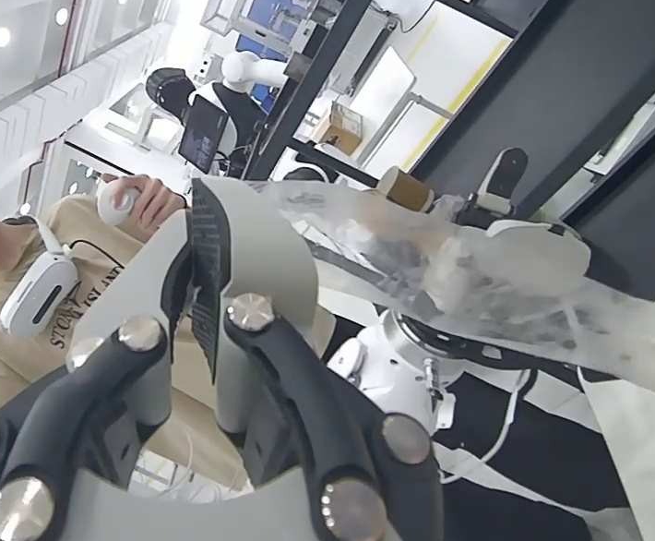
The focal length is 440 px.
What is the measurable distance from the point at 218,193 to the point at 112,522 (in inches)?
2.78

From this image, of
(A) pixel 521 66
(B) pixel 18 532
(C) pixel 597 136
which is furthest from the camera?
(A) pixel 521 66

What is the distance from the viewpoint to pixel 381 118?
5.191 ft

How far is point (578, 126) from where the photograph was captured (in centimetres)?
59.7

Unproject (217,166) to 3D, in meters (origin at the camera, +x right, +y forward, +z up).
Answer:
(-0.337, 1.361, 0.311)

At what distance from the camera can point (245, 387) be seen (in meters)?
0.09

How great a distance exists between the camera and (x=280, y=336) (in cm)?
8.8

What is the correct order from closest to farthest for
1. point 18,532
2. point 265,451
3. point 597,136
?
point 18,532 < point 265,451 < point 597,136

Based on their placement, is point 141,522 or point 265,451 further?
point 265,451

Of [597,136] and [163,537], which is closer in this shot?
[163,537]

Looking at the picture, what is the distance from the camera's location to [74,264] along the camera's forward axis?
657mm

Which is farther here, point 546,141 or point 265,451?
point 546,141

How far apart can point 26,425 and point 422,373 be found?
16.42 inches

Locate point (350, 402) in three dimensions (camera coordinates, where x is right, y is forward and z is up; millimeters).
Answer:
(3, 85, -22)

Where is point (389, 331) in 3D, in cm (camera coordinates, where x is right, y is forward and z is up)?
(5.6, 46.8, -5.8)

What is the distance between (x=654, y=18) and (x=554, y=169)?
20.3 cm

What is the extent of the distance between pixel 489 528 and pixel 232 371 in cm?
103.4

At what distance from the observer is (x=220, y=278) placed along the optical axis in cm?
10.3

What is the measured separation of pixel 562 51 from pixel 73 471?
819 millimetres

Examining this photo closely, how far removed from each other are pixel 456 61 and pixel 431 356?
220.9 centimetres

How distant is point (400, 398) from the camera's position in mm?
456

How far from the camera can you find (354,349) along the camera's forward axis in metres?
0.50

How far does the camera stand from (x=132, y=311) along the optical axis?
0.290 ft
